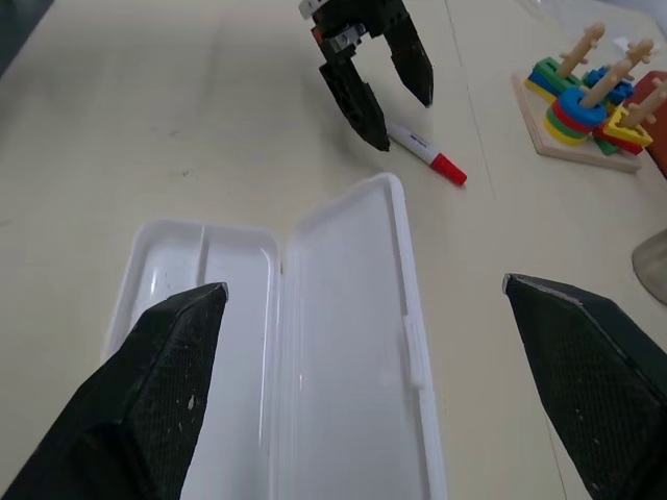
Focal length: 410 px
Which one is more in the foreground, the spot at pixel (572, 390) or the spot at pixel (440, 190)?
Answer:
the spot at pixel (572, 390)
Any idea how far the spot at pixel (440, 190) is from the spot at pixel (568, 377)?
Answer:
33 centimeters
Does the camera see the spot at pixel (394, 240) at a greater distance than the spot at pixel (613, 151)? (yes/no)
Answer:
no
